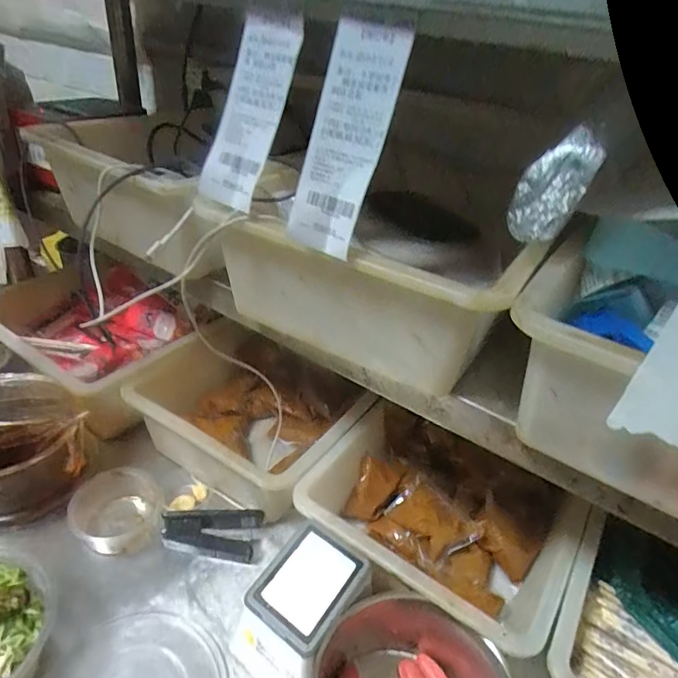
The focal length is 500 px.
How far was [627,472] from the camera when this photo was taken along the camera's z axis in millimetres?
328

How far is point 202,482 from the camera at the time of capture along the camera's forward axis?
68.1 cm

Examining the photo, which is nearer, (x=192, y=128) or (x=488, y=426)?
(x=488, y=426)

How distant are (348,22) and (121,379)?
0.53 m

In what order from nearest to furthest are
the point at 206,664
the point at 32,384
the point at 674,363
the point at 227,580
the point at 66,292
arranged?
the point at 674,363 → the point at 206,664 → the point at 227,580 → the point at 32,384 → the point at 66,292

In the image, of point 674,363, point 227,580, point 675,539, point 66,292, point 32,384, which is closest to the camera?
point 674,363

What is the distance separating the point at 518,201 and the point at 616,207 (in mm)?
133

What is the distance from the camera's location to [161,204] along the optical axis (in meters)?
0.50

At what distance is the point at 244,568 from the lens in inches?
22.87

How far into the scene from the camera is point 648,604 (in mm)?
494

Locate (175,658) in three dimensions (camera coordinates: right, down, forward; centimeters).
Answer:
(-16.5, 32.2, 50.1)

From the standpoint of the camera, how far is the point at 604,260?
40.1 cm

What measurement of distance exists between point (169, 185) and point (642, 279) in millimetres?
421

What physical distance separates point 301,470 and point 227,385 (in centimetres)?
24.7

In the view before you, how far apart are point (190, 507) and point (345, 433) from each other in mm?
213

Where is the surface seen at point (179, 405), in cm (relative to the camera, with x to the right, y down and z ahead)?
(-23.7, 9.9, 74.0)

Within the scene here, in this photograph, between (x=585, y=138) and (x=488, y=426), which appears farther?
(x=488, y=426)

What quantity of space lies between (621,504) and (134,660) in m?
0.48

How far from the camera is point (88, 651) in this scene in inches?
19.82

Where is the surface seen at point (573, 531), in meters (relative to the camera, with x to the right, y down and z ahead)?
(0.263, 0.216, 0.556)

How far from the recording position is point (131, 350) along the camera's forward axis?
0.81 meters

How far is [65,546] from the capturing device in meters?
0.59

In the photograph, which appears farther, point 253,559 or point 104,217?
point 253,559
